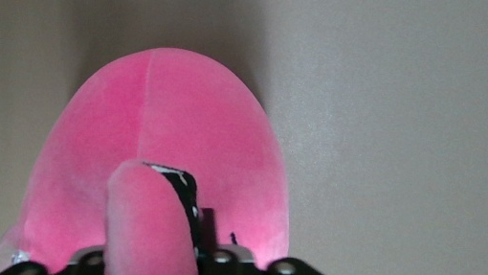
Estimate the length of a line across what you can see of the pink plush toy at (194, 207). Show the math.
True size: about 13.5 cm
Endpoints: (46, 142), (287, 249)
Apparent size = sqrt((287 - 46)^2 + (249 - 142)^2) = 264 px
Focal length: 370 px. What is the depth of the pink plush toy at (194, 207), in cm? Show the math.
Distance from the camera = focal length * true size / apparent size = 370 * 13.5 / 264 = 18.9 cm
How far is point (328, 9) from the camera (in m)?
0.255
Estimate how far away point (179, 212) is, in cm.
12.3
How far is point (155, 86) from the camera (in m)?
0.183
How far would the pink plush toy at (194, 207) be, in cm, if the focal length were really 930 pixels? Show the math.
Distance from the camera = focal length * true size / apparent size = 930 * 13.5 / 264 = 47.6 cm
